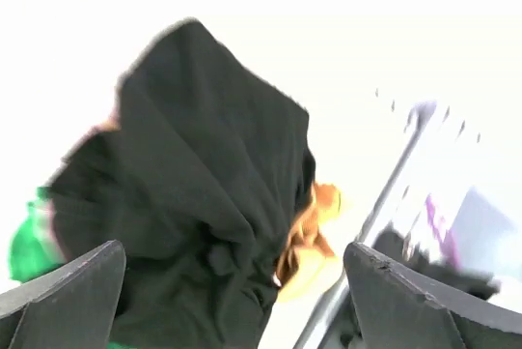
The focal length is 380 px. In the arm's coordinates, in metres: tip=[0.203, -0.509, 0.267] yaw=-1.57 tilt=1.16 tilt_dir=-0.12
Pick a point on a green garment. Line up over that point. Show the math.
Green garment: pixel (34, 250)
Spot straight below the gripper: (196, 275)
Gap right in the image ≈ -0.113 m
Gap up in the image ≈ 0.020 m
Image right, in the arm's axes = (cos(yaw), sin(yaw)) = (cos(-1.57), sin(-1.57)) = (0.001, -1.000)
Image up, in the arm's axes = (-sin(yaw), cos(yaw)) = (1.000, 0.001)
Move = gap right × image right + gap up × image up = -0.113 × (0.001, -1.000) + 0.020 × (1.000, 0.001) = (0.020, 0.113) m
Target = tip + move = (0.203, -0.509) + (0.020, 0.113) = (0.223, -0.396) m
Distance to move = √(0.020² + 0.113²) = 0.115 m
Lined up before the move (within 0.02 m)? 0.115 ≥ 0.02, so no
